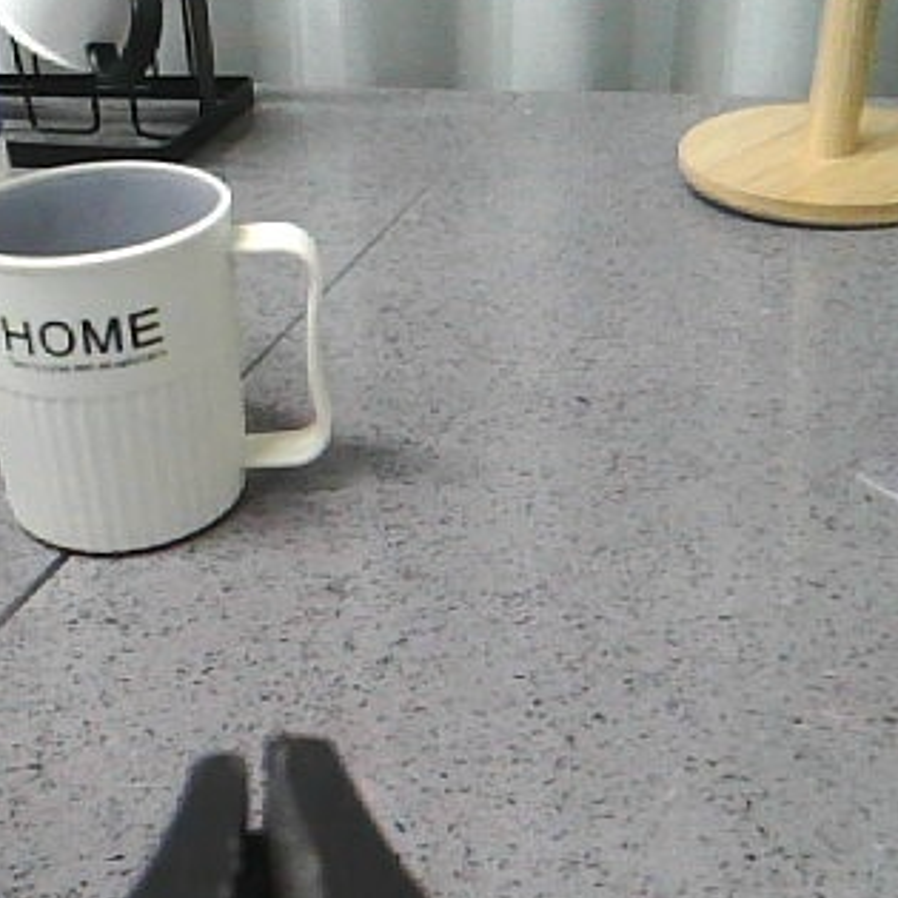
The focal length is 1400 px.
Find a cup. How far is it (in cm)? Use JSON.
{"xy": [95, 269], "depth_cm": 36.9}
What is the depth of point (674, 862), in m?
0.301
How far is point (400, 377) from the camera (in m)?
0.504
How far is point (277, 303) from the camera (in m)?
0.568
